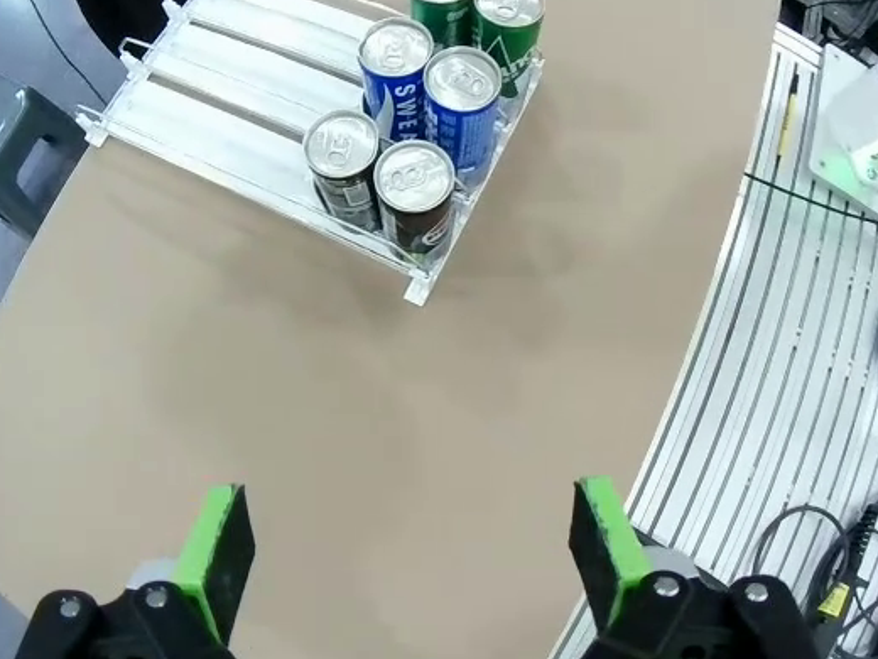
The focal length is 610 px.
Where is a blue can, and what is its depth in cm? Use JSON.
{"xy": [397, 46], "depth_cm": 39.1}
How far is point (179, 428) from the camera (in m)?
0.477
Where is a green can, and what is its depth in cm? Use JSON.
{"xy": [509, 4], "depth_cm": 39.7}
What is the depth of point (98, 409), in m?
0.482
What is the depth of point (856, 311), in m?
0.616
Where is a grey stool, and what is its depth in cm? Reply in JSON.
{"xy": [2, 117], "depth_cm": 111.3}
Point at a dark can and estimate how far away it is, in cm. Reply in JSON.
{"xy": [416, 173], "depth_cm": 38.8}
